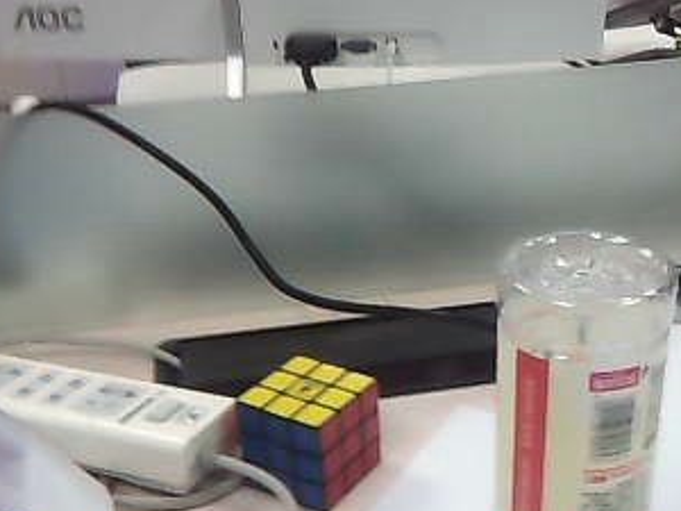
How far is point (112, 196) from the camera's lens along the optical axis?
0.741 m

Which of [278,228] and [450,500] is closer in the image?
[450,500]

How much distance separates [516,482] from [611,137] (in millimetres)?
449

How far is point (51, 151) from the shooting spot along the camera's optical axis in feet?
2.366

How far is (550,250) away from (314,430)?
0.209 m

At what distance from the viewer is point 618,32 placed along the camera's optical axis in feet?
3.818

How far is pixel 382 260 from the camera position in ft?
2.607

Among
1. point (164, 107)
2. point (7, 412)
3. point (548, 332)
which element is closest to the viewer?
point (548, 332)

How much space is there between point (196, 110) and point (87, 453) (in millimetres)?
253

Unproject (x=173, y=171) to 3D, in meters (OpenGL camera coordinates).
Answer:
(-0.116, 0.058, -0.741)

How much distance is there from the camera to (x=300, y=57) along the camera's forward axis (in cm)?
86.4

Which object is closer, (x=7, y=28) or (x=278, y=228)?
(x=278, y=228)

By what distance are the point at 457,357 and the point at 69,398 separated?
0.247 metres

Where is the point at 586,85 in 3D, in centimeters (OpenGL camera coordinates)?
(18.1, 12.5, -75.5)

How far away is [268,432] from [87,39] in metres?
0.483

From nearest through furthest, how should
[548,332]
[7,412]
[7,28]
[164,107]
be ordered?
[548,332] → [7,412] → [164,107] → [7,28]

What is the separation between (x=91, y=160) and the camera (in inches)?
28.64

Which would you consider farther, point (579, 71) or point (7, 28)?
point (7, 28)

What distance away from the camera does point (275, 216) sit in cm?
76.6

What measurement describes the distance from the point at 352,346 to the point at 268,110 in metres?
0.174

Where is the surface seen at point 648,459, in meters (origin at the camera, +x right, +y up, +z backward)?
(0.116, -0.077, -0.377)

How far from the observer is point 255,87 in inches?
35.05

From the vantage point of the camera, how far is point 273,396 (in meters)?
0.568
